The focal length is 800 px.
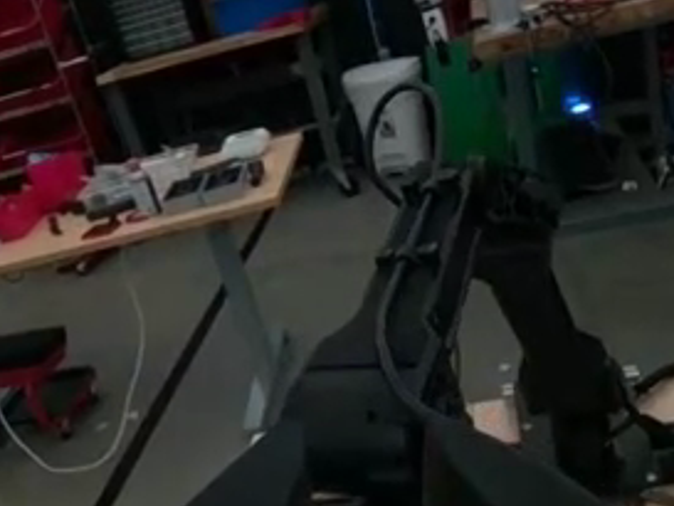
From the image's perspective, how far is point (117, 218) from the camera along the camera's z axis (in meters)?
2.545

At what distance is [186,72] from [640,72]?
2.630 m

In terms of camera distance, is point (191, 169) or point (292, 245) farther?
point (292, 245)

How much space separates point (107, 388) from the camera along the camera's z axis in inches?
127.73

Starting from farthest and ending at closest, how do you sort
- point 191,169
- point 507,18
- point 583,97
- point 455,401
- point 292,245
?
point 292,245 → point 583,97 → point 191,169 → point 507,18 → point 455,401

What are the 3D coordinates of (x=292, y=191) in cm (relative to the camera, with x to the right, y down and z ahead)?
(-28.5, -37.8, 508.7)

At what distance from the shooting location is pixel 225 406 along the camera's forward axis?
9.452ft

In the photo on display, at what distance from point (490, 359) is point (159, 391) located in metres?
1.302

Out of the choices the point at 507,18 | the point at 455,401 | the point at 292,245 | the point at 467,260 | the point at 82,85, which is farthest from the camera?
the point at 82,85

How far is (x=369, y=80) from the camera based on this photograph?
4654mm

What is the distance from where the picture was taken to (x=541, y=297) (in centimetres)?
62.5

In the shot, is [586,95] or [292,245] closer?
[586,95]

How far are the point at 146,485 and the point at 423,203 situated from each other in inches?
91.80

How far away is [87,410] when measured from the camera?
3106 millimetres

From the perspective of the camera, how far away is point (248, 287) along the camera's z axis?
104.76 inches

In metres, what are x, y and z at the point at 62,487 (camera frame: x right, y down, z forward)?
(-0.939, 0.802, 2.639)

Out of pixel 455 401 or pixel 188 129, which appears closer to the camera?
pixel 455 401

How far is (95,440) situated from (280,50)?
9.124 ft

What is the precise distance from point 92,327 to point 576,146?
7.860 feet

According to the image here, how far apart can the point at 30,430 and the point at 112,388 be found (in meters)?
0.358

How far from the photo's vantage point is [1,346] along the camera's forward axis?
9.954 ft

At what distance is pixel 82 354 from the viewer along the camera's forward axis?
3619 millimetres

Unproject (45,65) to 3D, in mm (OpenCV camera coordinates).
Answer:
(-1800, -1149, 4973)
